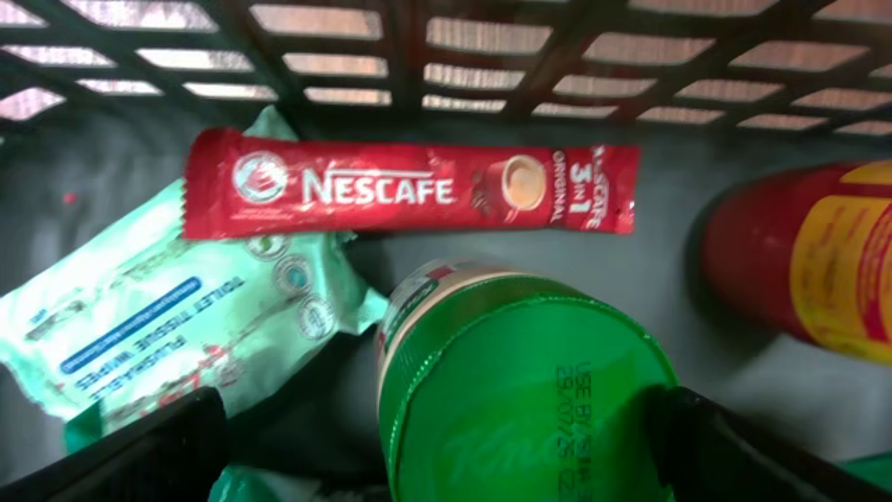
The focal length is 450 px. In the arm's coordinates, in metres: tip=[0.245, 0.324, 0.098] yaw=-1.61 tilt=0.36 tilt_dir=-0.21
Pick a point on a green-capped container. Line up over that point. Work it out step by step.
Green-capped container: at (519, 367)
Where the gripper would land: (442, 411)
Gap right in the image: about 0.016 m
Gap up in the image: about 0.012 m
Image right, in the arm's axes = (cos(yaw), sin(yaw)) = (cos(-1.61), sin(-1.61)) = (-0.039, -0.999)
Image up, in the arm's axes = (-sin(yaw), cos(yaw)) = (0.999, -0.039)
Move = gap right * image right + gap up * image up = 0.016 * (-0.039, -0.999) + 0.012 * (0.999, -0.039) = (0.011, -0.016) m
New position = tip + move = (0.245, 0.324) + (0.011, -0.016) = (0.256, 0.308) m
Distance to move = sqrt(0.011^2 + (-0.016)^2) = 0.019 m
Already lined up (within 0.02 m)? 0.019 < 0.02, so yes
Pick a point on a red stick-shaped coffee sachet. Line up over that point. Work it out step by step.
Red stick-shaped coffee sachet: at (268, 186)
Where the gripper would land: (442, 411)
Gap right in the image: about -0.049 m
Gap up in the image: about 0.048 m
Image right, in the arm's axes = (cos(yaw), sin(yaw)) = (cos(-1.61), sin(-1.61)) = (-0.039, -0.999)
Image up, in the arm's axes = (-sin(yaw), cos(yaw)) = (0.999, -0.039)
Move = gap right * image right + gap up * image up = -0.049 * (-0.039, -0.999) + 0.048 * (0.999, -0.039) = (0.050, 0.047) m
New position = tip + move = (0.245, 0.324) + (0.050, 0.047) = (0.295, 0.371) m
Distance to move = sqrt(0.050^2 + 0.047^2) = 0.069 m
Already lined up (within 0.02 m)? 0.069 >= 0.02, so no
